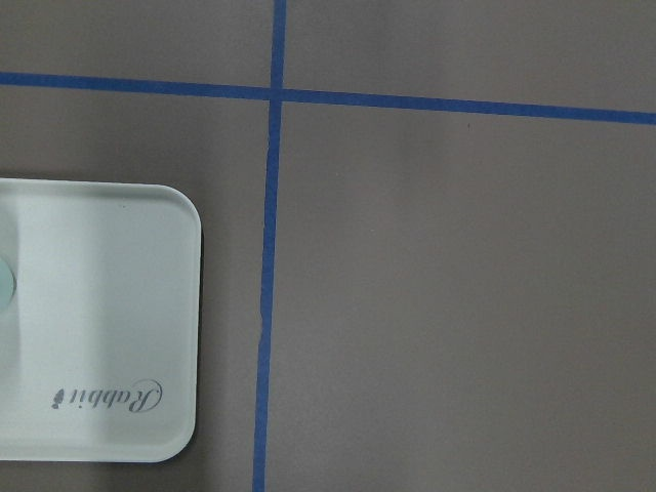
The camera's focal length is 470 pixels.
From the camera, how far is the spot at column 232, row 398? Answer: Somewhere near 39.6cm.
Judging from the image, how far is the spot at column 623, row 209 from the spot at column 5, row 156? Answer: Best guess: 51.9cm.
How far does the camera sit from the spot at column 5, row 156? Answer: About 37.7cm from the camera.
